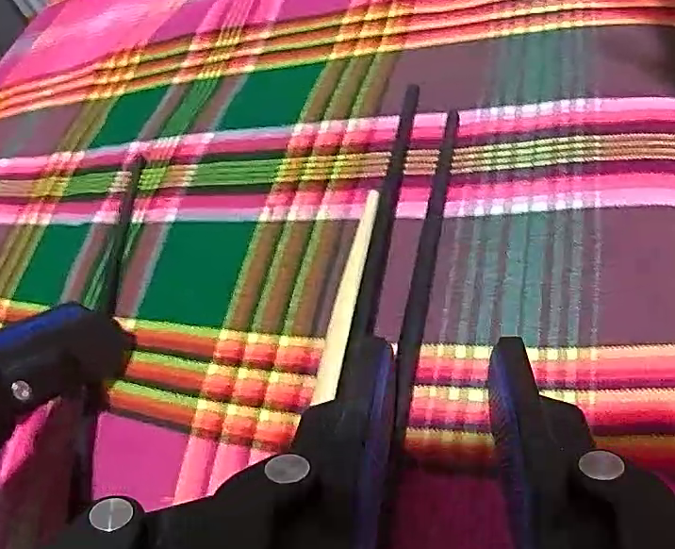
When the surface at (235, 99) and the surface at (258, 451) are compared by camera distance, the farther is the surface at (235, 99).
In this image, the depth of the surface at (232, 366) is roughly 15.8 centimetres.
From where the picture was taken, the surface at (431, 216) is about 15.6 centimetres away.
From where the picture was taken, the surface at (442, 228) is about 15.2 centimetres away.
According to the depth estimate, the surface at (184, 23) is 27.5 centimetres from the camera.
